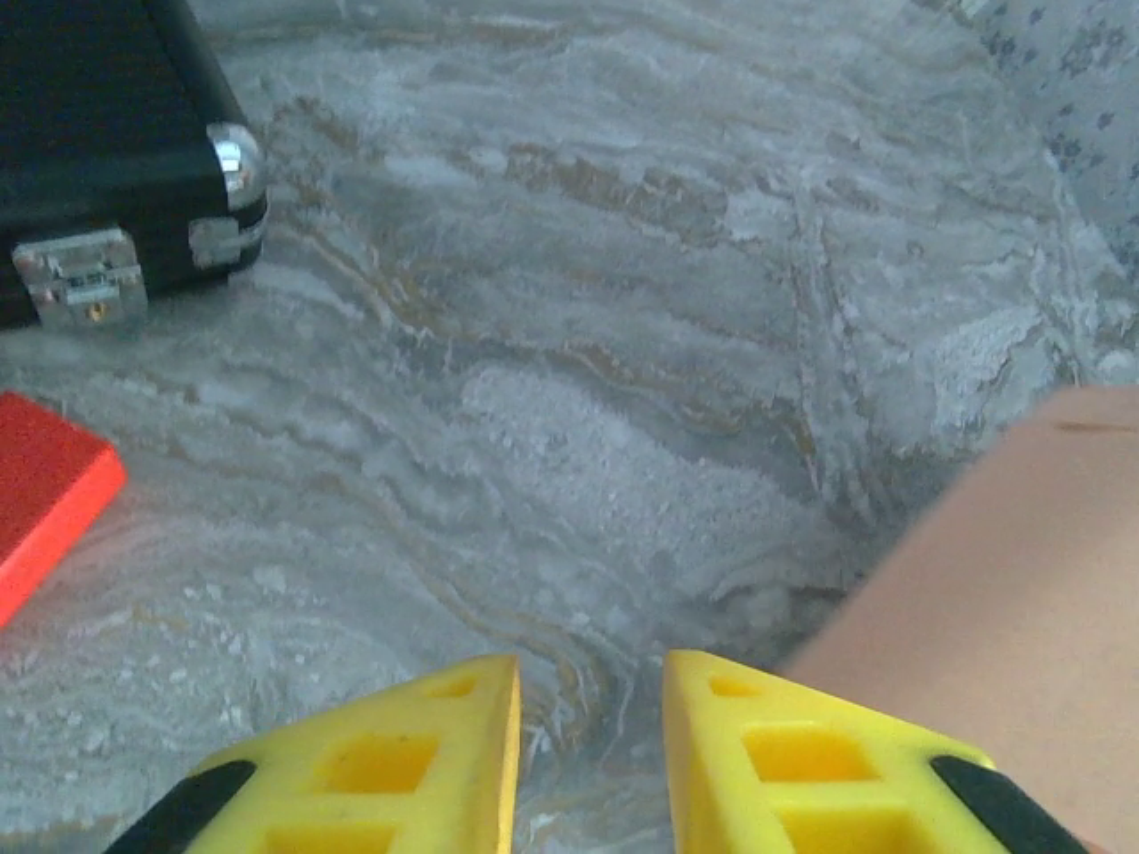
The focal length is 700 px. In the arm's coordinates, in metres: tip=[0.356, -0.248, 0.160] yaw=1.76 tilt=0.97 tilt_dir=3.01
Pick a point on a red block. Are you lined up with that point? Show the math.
Red block: at (61, 472)
Where the gripper would land if it went straight down: (391, 732)
Offset right in the picture ≈ -0.095 m
Offset up in the picture ≈ 0.056 m
Picture right, in the arm's axes = (cos(yaw), sin(yaw)) = (cos(1.76), sin(1.76)) = (-0.188, 0.982)
Picture up, in the arm's axes = (-sin(yaw), cos(yaw)) = (-0.982, -0.188)
Move = offset right × picture right + offset up × picture up = -0.095 × (-0.188, 0.982) + 0.056 × (-0.982, -0.188) = (-0.037, -0.104) m
New position = tip + move = (0.356, -0.248) + (-0.037, -0.104) = (0.319, -0.352) m
Length of the move = √((-0.037)² + (-0.104)²) = 0.110 m
Lined up (within 0.02 m)? 0.110 ≥ 0.02, so no
